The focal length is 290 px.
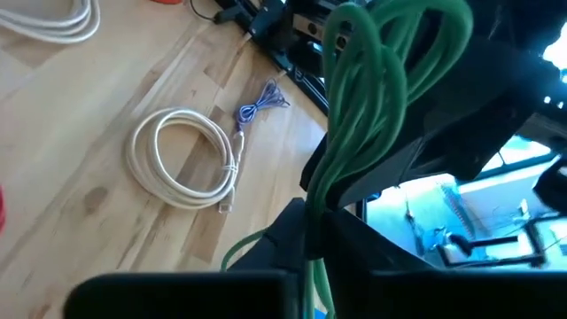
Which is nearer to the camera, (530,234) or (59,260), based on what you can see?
(59,260)

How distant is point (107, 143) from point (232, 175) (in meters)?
0.16

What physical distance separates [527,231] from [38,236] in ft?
12.10

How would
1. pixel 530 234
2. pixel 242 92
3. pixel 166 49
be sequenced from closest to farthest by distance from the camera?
pixel 166 49 < pixel 242 92 < pixel 530 234

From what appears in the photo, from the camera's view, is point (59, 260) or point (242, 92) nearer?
point (59, 260)

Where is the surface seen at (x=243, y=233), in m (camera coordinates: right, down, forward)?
(-0.066, 0.107, 0.420)

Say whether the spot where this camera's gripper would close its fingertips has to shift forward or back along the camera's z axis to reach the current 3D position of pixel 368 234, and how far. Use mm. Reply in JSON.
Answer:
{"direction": "back", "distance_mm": 35}

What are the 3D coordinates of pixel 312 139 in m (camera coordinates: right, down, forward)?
(0.054, -0.047, 0.646)

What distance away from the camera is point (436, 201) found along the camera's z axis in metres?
3.92

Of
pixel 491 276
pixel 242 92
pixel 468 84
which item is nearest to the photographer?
pixel 491 276

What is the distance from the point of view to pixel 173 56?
43.3cm

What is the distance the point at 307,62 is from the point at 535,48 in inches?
4.40

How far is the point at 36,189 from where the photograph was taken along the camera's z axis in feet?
0.86

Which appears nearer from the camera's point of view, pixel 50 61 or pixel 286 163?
pixel 50 61

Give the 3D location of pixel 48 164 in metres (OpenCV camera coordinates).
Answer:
(-0.233, 0.004, 0.275)

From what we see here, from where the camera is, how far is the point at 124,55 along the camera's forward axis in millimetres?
374

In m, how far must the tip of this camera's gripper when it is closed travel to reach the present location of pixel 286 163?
0.44

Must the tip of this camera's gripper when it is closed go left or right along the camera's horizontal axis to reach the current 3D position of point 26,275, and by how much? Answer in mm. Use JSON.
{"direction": "left", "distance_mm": 232}

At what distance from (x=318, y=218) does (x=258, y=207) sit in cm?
37.0

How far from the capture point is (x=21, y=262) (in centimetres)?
24.0

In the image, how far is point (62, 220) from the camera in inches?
10.58

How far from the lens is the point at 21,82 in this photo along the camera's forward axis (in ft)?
0.92

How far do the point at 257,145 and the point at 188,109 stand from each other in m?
0.14

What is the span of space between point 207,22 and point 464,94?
1.681 ft

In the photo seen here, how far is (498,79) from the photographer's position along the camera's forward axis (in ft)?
0.37

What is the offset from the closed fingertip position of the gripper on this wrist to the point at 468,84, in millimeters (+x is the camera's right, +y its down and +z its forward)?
(60, -48, 3)

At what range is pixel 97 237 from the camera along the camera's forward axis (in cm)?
28.6
